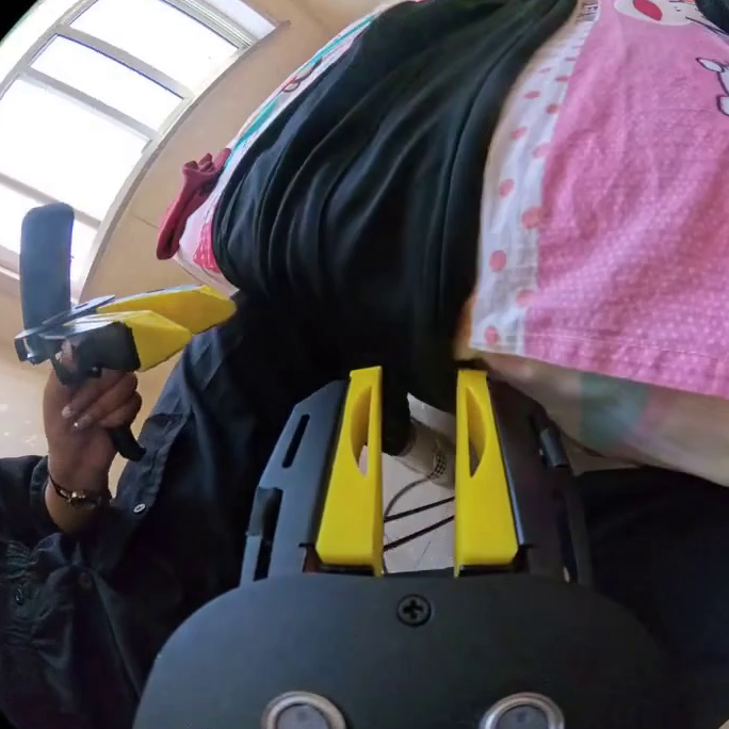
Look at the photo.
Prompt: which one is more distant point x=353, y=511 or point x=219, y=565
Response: point x=219, y=565

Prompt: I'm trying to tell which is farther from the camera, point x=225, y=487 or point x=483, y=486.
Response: point x=225, y=487

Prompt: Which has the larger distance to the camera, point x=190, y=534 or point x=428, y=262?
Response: point x=190, y=534

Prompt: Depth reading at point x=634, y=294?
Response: 2.6 inches

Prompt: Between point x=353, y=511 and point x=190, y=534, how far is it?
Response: 11.1 inches

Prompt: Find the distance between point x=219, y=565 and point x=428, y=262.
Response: 12.7 inches

